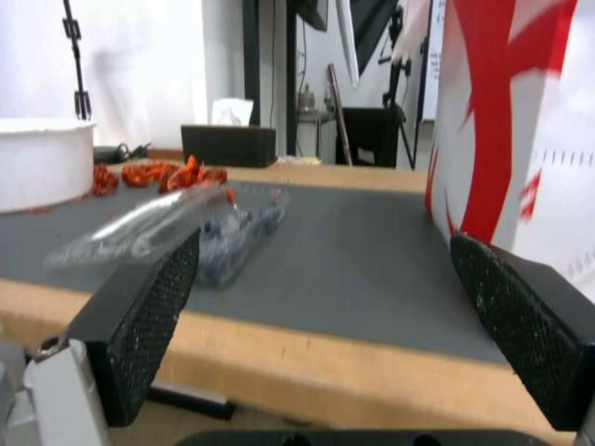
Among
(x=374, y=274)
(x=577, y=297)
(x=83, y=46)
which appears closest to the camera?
(x=577, y=297)

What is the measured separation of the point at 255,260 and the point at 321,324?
11.3 cm

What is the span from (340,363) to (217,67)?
0.902m

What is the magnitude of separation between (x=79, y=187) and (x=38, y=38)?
72.3cm

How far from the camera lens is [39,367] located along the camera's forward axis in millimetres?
60

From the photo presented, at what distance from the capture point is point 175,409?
1.138 metres

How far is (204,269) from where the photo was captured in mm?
275

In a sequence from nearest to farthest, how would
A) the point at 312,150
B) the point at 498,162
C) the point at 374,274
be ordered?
the point at 498,162 < the point at 374,274 < the point at 312,150

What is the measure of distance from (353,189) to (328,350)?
41.4cm

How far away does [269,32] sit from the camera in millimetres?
1198

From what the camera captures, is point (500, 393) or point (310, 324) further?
point (310, 324)

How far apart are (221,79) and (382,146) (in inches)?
67.34

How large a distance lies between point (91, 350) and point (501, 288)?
0.110 meters

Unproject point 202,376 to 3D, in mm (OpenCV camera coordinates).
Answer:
(-64, 76, 200)

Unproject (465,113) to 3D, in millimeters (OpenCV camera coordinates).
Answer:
(146, -73, 265)

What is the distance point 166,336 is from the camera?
3.59 inches

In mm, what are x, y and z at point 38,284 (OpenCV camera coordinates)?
(-240, 42, 275)

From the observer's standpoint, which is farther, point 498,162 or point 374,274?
point 374,274

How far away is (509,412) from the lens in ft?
0.545

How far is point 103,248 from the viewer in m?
0.295

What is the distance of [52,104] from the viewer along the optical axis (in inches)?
38.08

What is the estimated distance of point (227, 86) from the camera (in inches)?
39.36

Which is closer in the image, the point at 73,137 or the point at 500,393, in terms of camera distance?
the point at 500,393
